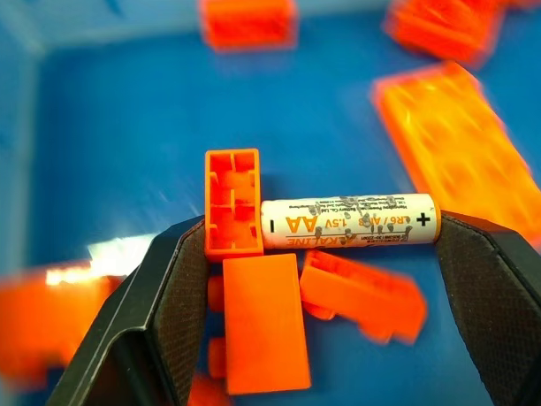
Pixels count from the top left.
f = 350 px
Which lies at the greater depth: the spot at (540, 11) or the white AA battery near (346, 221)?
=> spot at (540, 11)
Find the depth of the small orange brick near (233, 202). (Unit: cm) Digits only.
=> 9.7
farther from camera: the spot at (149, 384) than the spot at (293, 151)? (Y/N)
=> N
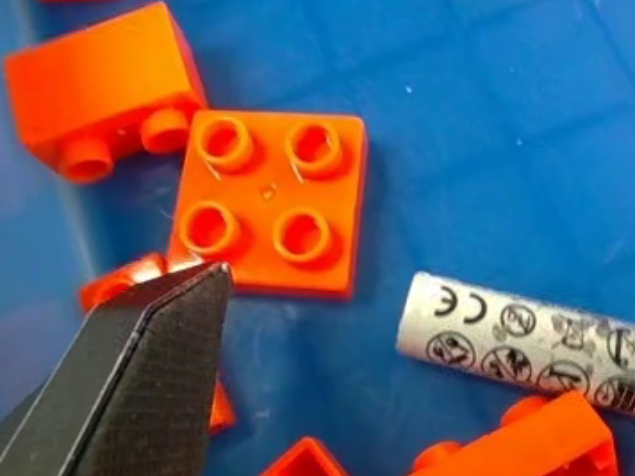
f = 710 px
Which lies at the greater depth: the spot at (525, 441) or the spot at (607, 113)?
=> spot at (607, 113)
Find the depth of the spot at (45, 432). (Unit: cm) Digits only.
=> 6.5
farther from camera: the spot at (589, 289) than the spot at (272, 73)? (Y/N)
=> N
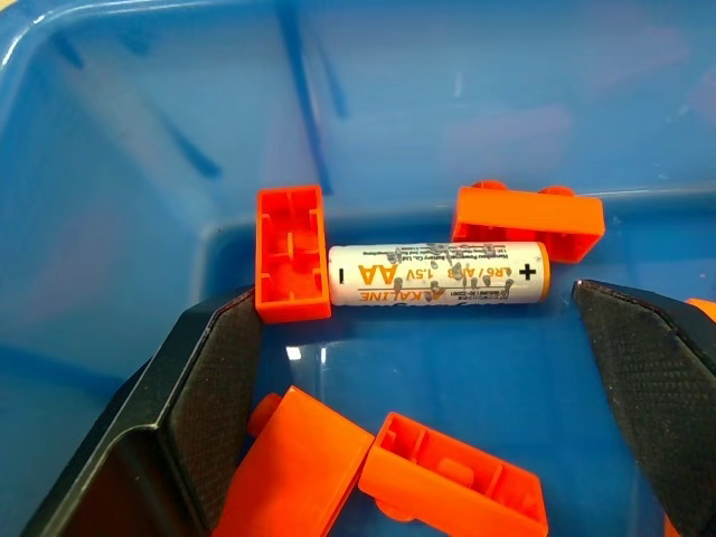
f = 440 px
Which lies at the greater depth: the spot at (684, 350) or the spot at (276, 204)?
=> spot at (276, 204)
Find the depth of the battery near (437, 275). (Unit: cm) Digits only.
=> 10.5
